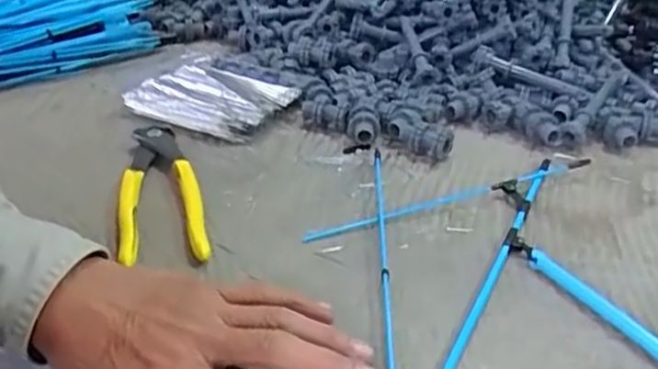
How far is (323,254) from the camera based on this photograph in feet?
1.303

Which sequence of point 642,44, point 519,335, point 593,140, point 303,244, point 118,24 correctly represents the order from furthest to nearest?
point 118,24
point 642,44
point 593,140
point 303,244
point 519,335

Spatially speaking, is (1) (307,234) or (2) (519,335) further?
(1) (307,234)

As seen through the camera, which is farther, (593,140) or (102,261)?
(593,140)

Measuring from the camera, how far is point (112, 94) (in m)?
0.571

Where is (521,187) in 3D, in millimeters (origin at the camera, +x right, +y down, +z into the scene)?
(127, 2, 449)

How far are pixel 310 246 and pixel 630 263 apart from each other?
0.610 feet

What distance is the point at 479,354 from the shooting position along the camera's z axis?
1.084ft

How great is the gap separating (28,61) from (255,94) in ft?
0.709

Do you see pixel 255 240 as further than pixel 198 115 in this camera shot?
No

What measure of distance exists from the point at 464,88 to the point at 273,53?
18.6 cm

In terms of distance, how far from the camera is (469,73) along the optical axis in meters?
0.585

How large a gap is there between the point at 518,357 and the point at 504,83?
29.0 cm

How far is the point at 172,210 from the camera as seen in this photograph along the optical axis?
0.438m

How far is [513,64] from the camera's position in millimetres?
557

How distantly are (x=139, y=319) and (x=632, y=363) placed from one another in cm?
23.3

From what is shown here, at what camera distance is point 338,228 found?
0.416 metres

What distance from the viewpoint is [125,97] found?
1.837ft

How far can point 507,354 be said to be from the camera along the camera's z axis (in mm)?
331

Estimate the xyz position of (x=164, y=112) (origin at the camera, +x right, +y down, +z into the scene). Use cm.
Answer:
(-13.1, -5.7, 53.7)

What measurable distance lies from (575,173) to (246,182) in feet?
0.750

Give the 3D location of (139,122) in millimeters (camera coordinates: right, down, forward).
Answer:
(-151, -49, 539)

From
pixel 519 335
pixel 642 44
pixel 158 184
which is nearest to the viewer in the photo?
pixel 519 335
